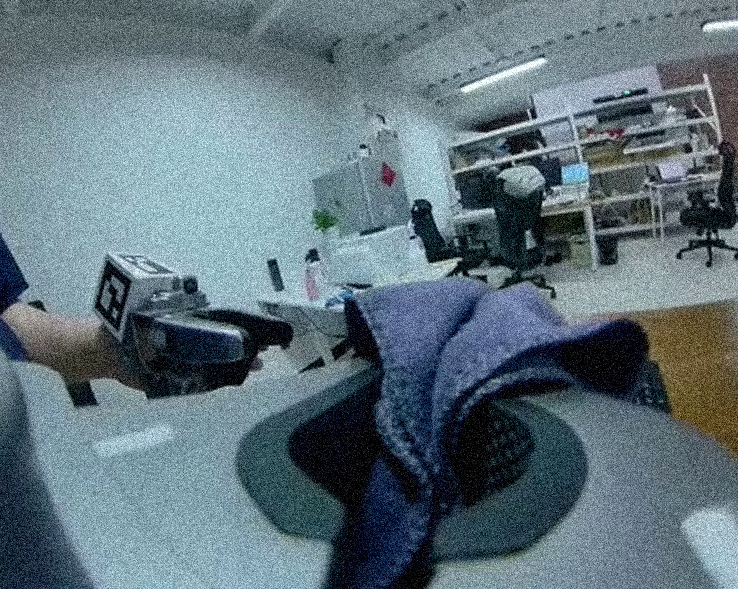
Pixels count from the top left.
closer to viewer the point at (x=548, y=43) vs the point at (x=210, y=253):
the point at (x=210, y=253)
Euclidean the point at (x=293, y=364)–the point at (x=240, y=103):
1.89 m
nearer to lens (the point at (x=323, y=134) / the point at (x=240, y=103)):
the point at (x=240, y=103)
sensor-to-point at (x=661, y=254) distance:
1.72 m
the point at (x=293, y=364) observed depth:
2.00 m
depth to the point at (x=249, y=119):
1.57 m
